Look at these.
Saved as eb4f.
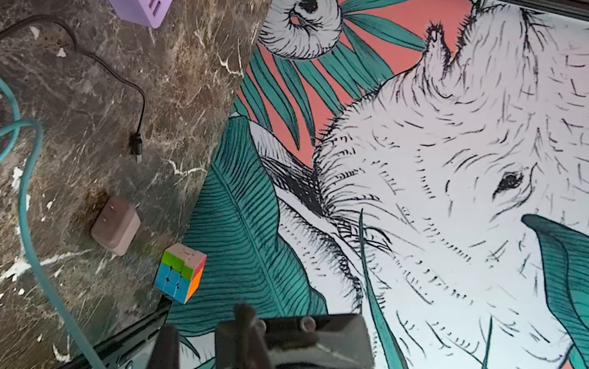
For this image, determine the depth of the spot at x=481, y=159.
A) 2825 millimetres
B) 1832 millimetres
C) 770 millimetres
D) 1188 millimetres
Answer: C) 770 millimetres
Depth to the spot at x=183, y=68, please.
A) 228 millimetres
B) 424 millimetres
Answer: B) 424 millimetres
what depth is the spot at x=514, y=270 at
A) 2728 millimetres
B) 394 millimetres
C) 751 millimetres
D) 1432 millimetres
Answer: C) 751 millimetres
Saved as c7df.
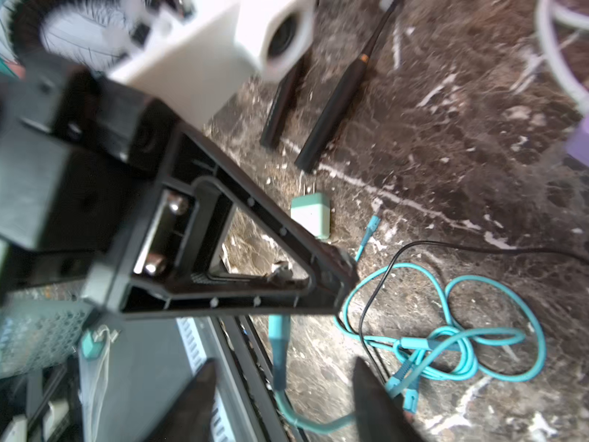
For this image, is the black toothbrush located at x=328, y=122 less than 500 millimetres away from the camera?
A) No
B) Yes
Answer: B) Yes
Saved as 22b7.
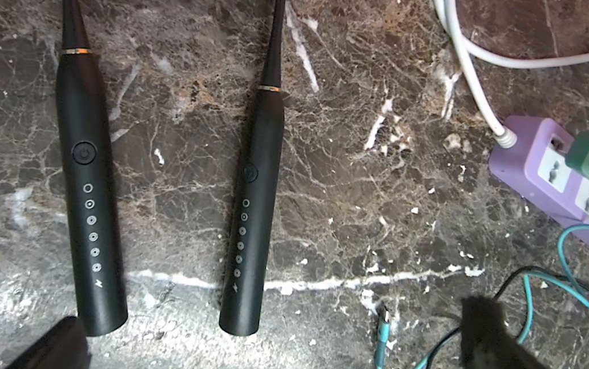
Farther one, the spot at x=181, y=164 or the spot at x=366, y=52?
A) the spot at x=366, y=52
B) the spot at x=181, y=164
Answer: A) the spot at x=366, y=52
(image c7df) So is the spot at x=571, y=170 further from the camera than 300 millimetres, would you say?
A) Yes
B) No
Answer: B) No
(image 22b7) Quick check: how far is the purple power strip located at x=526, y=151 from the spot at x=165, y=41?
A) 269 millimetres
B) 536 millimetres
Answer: A) 269 millimetres
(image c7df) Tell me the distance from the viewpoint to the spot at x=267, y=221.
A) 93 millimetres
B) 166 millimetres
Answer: A) 93 millimetres
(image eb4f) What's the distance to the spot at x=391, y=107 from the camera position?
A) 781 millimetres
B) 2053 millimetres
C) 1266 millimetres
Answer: A) 781 millimetres
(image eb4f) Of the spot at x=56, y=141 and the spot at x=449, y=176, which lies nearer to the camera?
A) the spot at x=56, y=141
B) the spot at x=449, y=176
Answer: A) the spot at x=56, y=141
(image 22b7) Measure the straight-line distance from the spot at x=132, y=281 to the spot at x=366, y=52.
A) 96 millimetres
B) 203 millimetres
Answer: B) 203 millimetres
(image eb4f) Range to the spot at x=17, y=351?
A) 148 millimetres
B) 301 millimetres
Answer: B) 301 millimetres
